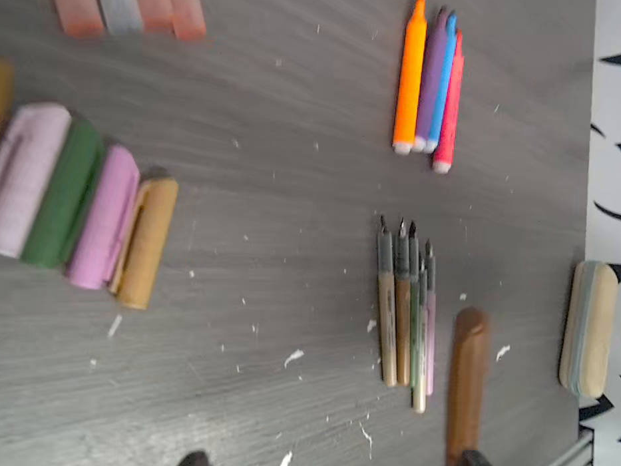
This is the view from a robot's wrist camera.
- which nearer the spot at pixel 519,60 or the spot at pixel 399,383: the spot at pixel 399,383
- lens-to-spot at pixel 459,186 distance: 16.5 inches
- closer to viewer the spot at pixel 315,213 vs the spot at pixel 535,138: the spot at pixel 315,213
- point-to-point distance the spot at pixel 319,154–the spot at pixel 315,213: 1.4 inches
